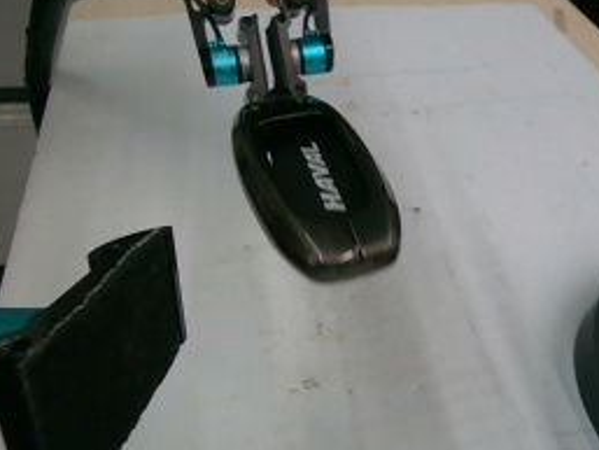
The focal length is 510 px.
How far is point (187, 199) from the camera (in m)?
0.343
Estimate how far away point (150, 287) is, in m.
0.081
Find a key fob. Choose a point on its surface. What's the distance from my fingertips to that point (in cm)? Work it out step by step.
Where the fingertips would meet: at (400, 255), depth ≈ 11.2 cm
Key fob: at (318, 192), depth ≈ 15.0 cm
Forward = object depth - fingertip depth = 15.0 - 11.2 = 3.8 cm
Right of the fingertips ≈ -2.1 cm
Down from the fingertips ≈ -1.6 cm
Straight-line distance = √(forward² + right² + down²) = √(3.8² + (-2.1)² + (-1.6)²) = 4.6 cm
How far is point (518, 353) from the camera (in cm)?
28.7
